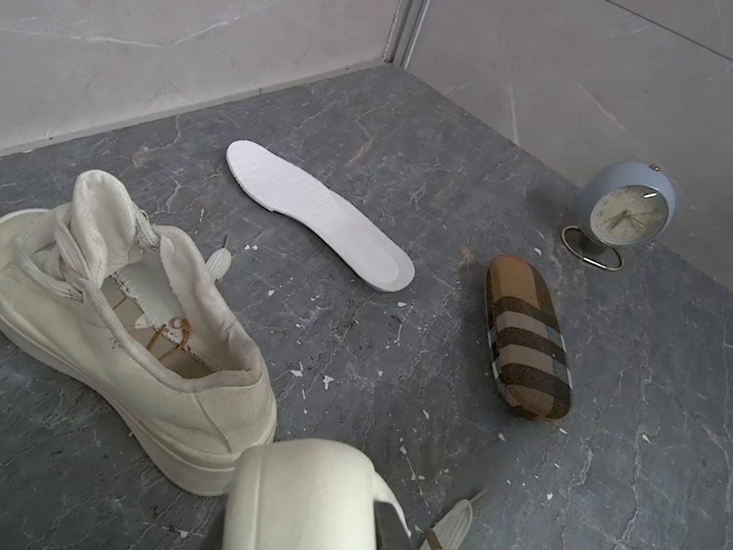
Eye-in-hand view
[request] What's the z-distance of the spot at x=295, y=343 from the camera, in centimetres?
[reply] 35.2
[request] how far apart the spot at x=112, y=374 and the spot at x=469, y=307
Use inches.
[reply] 12.7
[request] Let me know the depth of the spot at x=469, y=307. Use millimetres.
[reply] 443
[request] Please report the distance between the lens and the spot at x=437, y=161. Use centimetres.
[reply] 60.2
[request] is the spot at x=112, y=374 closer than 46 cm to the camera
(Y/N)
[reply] Y.
